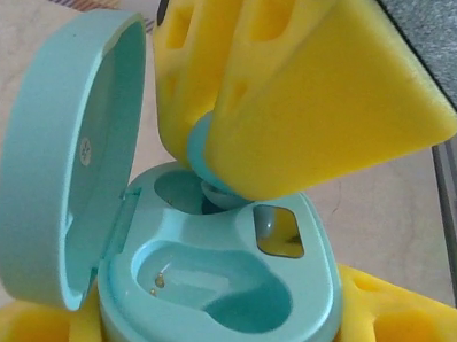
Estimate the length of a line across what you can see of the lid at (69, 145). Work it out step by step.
Real size ~ 4.5 cm
Opposite edges: (36, 302), (98, 10)
Apparent size = sqrt((98 - 36)**2 + (302 - 10)**2) = 299 px
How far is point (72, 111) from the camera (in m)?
0.054
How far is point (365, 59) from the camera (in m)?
0.062
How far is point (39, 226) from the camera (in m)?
0.053
